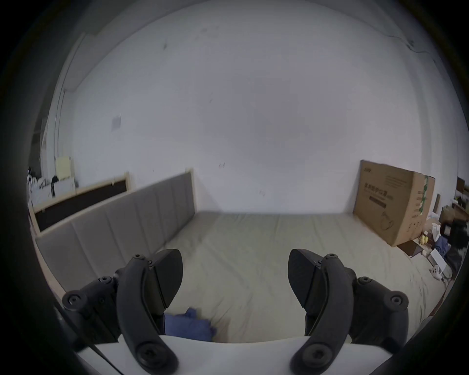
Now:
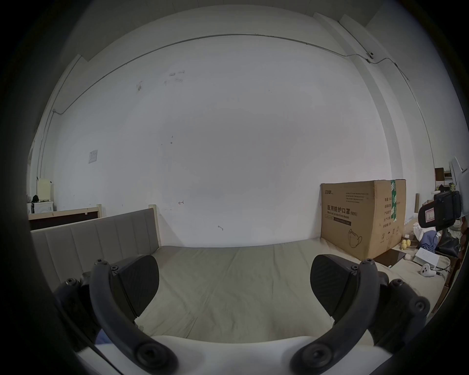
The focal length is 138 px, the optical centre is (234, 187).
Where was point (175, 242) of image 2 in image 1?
[213, 207]
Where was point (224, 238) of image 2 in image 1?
[264, 204]
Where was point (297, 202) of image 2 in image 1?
[338, 175]
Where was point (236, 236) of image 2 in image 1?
[277, 203]
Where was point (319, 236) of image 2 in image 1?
[352, 212]
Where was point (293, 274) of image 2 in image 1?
[335, 247]
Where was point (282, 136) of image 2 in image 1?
[329, 105]
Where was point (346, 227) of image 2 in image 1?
[380, 208]
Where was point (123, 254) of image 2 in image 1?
[163, 225]
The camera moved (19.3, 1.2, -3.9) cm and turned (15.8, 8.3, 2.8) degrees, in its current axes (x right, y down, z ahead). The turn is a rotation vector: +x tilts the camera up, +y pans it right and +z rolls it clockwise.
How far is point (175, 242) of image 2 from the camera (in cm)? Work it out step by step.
In image 1: (213, 207)
Lens distortion: too large to triangulate
Depth by eye: about 112.8 cm
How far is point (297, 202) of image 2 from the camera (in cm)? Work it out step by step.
In image 1: (338, 175)
Lens distortion: too large to triangulate
Depth by eye: about 112.7 cm
